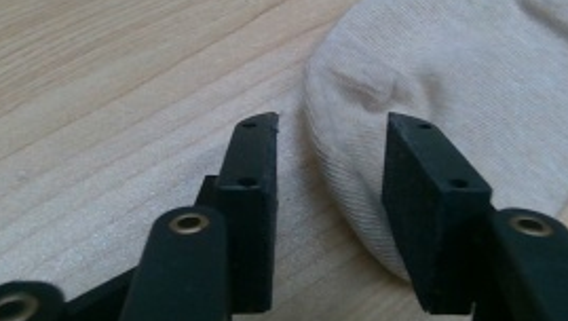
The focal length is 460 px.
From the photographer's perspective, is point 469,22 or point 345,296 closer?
point 345,296

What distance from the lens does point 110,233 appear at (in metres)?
0.108

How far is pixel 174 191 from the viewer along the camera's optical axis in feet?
0.371

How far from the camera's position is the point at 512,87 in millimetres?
118

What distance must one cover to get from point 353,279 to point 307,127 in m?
0.036

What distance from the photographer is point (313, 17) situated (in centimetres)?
14.1

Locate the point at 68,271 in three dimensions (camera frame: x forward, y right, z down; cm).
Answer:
(10.3, -4.8, 2.4)

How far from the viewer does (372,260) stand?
10.6 cm

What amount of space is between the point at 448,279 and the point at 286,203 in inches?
1.82

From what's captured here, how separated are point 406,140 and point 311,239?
37mm

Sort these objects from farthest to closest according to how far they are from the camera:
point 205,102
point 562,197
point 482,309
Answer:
point 205,102
point 562,197
point 482,309

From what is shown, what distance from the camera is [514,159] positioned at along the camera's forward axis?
0.340 ft

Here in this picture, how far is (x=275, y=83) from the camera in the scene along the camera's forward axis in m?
0.129

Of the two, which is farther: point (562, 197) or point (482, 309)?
point (562, 197)

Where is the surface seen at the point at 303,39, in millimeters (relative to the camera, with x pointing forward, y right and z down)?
(137, 6, -37)

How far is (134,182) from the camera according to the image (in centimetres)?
11.3

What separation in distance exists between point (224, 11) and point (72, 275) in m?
0.085

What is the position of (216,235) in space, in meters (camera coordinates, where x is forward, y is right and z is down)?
(0.067, -0.010, 0.011)

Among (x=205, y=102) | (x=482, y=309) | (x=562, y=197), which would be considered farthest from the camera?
(x=205, y=102)

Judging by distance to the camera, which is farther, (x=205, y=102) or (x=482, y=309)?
(x=205, y=102)

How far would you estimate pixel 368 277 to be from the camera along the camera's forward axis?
107mm

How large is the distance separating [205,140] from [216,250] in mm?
59

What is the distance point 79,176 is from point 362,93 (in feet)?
0.237
